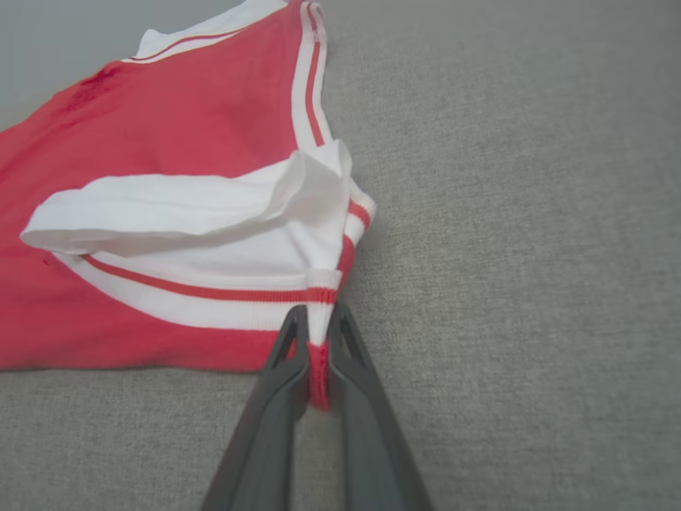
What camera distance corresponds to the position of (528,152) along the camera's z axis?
137 mm

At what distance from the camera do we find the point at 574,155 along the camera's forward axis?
13.2 cm

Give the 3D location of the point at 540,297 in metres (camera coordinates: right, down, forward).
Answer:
(0.059, 0.013, 0.109)

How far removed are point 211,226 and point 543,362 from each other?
108 mm

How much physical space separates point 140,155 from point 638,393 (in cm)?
23.7

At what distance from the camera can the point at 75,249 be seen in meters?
0.131

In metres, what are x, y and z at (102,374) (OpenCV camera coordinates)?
(-0.099, 0.049, 0.132)

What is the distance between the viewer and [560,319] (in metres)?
0.104

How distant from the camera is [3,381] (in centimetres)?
14.3

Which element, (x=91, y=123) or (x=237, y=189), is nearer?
(x=237, y=189)

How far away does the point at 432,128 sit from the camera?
15.4 centimetres

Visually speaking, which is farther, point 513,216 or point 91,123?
point 91,123

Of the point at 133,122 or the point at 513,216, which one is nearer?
the point at 513,216

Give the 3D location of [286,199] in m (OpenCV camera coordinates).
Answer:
(-0.018, -0.017, 0.109)

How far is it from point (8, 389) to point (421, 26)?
0.911ft

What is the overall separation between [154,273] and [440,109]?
137 mm

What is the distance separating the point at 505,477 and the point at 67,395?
16.3 centimetres

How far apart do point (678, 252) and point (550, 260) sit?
3.5 centimetres

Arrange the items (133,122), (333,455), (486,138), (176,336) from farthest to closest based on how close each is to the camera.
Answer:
(133,122), (486,138), (176,336), (333,455)

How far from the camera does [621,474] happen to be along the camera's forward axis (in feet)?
0.275

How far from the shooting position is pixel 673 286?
10.2 centimetres

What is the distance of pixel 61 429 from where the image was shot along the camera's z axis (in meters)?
0.124

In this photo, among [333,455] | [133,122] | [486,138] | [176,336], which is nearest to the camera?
[333,455]
